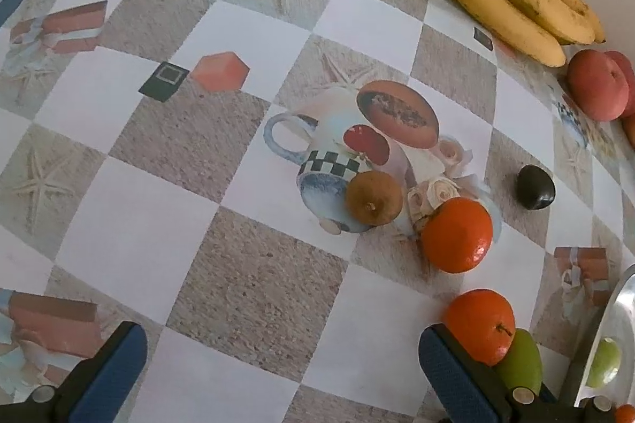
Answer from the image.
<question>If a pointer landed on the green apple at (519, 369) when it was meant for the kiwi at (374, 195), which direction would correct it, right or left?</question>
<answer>left</answer>
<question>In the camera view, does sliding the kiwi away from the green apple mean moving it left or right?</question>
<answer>left</answer>
